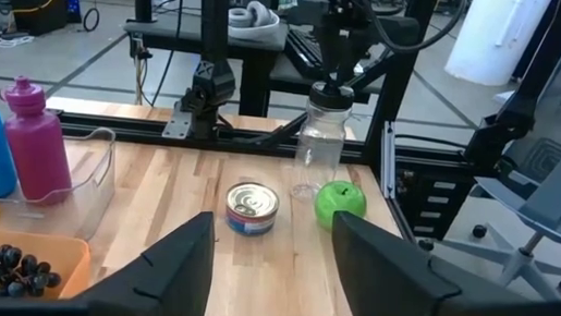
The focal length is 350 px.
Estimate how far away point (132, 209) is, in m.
0.571
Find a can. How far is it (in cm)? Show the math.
Location: (252, 197)
Edges: (227, 208), (277, 208)
Size in pixels = 277 − 227 = 50 px
Physical size ≈ 7.7 cm
Depth = focal length × physical size ÷ size in pixels = 350 × 7.7 ÷ 50 = 53.9 cm
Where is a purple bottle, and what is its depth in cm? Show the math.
Location: (34, 128)
Edges: (20, 76), (49, 193)
Size in pixels = √((49 − 20)² + (193 − 76)²) = 121 px
Physical size ≈ 17.9 cm
Depth = focal length × physical size ÷ size in pixels = 350 × 17.9 ÷ 121 = 51.8 cm
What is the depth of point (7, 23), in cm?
419.3
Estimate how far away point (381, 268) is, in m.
0.076
